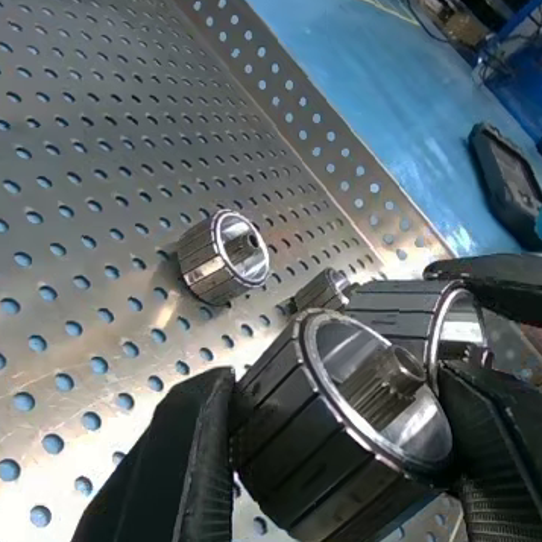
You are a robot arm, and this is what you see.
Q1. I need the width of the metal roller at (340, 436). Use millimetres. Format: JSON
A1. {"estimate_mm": 32}

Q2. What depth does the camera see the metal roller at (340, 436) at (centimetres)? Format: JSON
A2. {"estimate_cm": 7.9}

